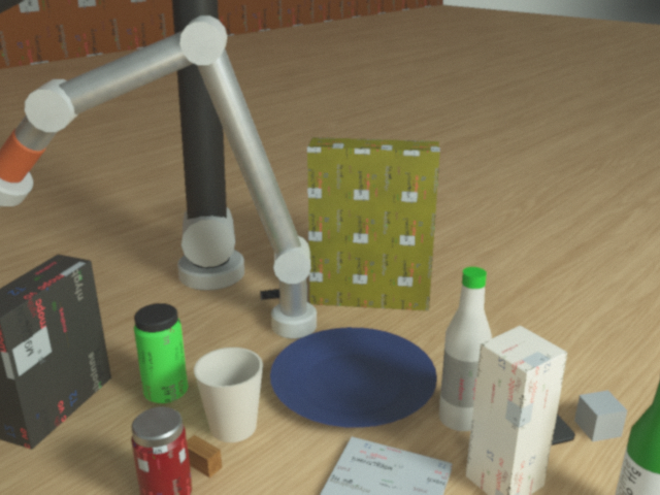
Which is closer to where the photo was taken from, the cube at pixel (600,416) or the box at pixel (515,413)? The box.
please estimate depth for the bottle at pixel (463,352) 881 mm.
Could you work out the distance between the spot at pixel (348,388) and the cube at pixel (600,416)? 351 mm.
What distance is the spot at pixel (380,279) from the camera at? 1205 mm.
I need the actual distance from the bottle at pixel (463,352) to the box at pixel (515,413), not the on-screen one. 140 mm.
